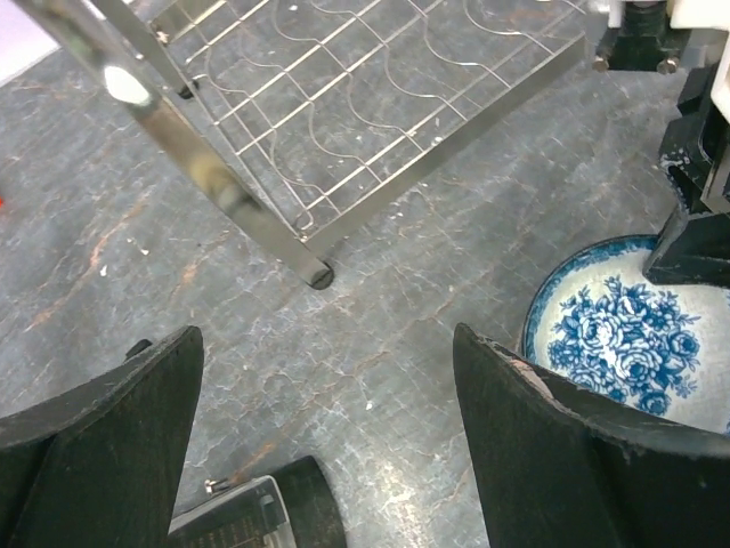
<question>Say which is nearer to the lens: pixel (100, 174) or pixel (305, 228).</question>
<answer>Pixel (305, 228).</answer>
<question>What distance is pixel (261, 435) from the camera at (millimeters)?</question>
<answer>374 millimeters.</answer>
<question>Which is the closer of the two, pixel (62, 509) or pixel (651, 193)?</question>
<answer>Pixel (62, 509).</answer>
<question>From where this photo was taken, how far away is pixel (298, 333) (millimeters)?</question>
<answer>392 millimeters.</answer>
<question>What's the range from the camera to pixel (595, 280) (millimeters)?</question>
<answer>288 millimeters.</answer>
